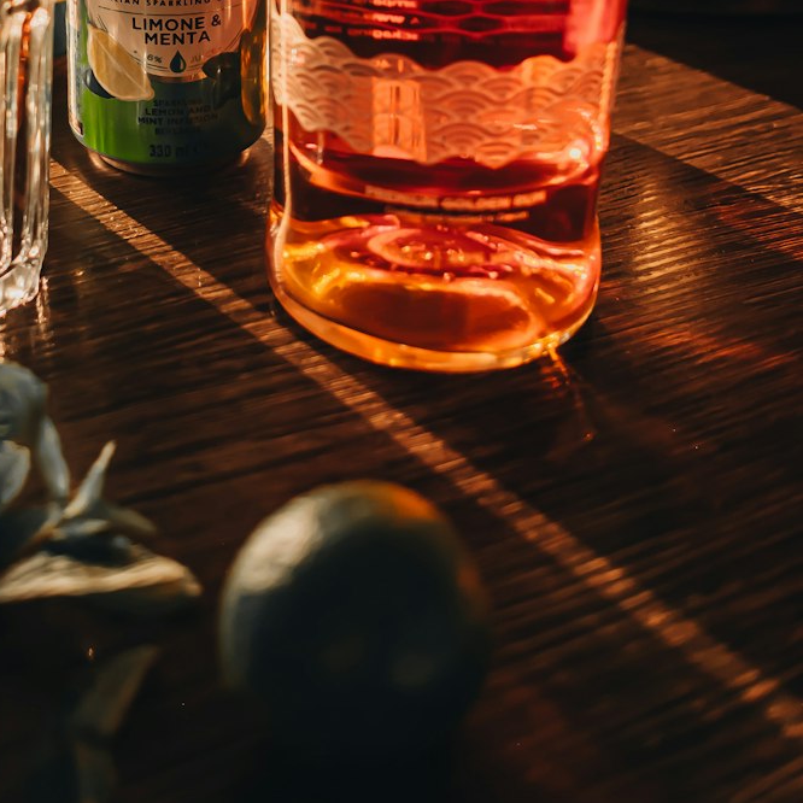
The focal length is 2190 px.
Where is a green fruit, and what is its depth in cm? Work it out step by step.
Location: (356, 622)
Edge pixels: (315, 491), (396, 751)
Span in pixels = sqrt((396 - 315)**2 + (751 - 491)**2) = 272 px
True span ~ 5.8 cm
Distance = focal length * true span / span in pixels = 2190 * 5.8 / 272 = 46.7 cm
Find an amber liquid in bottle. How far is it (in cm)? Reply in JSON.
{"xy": [445, 25], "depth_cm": 57.5}
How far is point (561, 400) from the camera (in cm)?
58.0
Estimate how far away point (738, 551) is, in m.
0.528
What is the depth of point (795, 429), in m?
0.568
